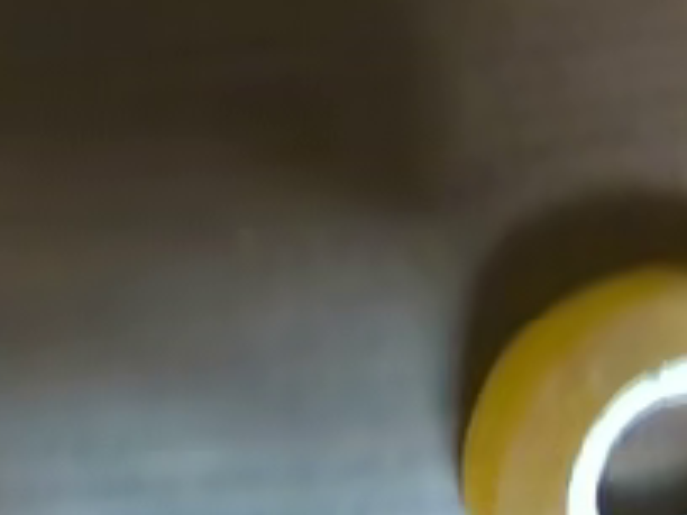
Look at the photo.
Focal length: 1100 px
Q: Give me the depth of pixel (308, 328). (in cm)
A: roughly 16.0 cm
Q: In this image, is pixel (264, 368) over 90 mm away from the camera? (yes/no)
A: yes
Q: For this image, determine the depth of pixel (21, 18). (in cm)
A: roughly 15.1 cm
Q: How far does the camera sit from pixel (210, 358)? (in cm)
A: roughly 15.8 cm
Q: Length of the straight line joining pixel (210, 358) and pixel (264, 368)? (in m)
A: roughly 0.008 m
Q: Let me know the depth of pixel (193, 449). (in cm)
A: roughly 15.9 cm
